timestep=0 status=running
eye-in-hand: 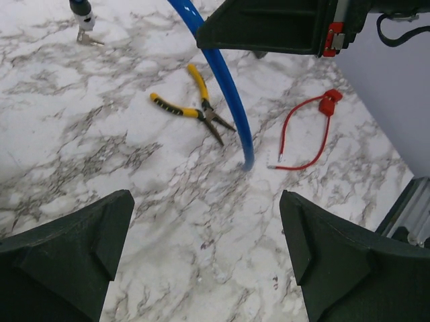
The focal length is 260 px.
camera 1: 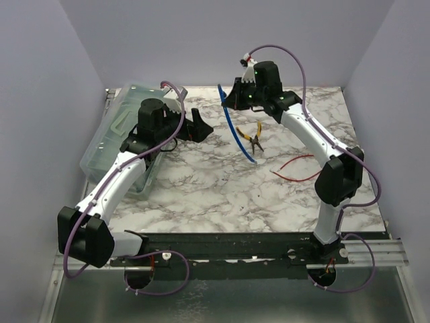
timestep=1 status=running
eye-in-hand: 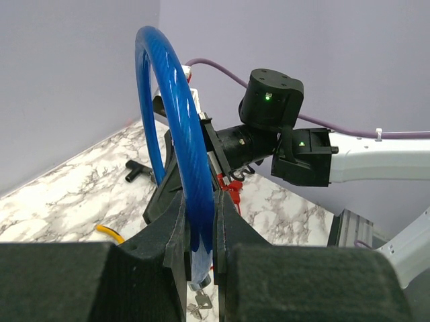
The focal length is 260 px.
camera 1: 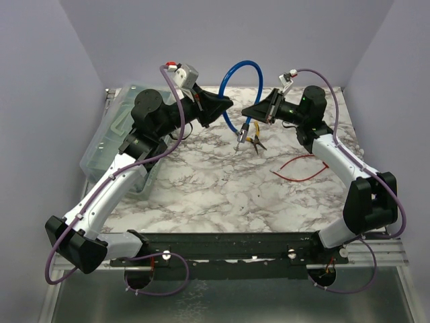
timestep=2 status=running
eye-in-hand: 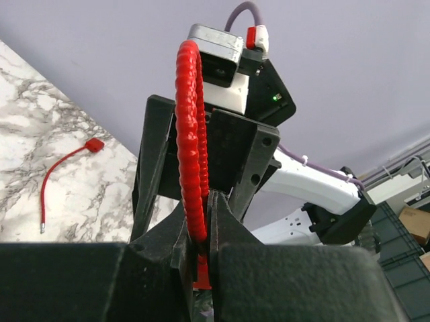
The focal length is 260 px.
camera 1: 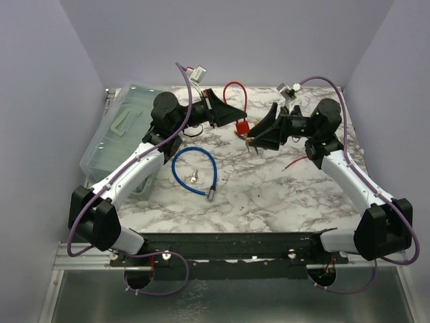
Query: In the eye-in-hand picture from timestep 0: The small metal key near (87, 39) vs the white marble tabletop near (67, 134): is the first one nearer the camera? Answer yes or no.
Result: No.
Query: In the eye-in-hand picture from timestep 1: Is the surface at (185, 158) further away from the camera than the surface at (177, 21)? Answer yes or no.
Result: No.
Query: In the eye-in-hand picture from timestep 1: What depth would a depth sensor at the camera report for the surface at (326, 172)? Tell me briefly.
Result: Depth: 35.1 centimetres.
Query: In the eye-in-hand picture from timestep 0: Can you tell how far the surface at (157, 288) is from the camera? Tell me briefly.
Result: The camera is 35.2 centimetres from the surface at (157, 288).
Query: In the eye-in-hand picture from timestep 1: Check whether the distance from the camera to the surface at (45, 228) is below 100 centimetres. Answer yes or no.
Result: Yes.
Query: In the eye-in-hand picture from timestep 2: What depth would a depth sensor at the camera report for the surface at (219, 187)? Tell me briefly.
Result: I'd estimate 24.4 centimetres.
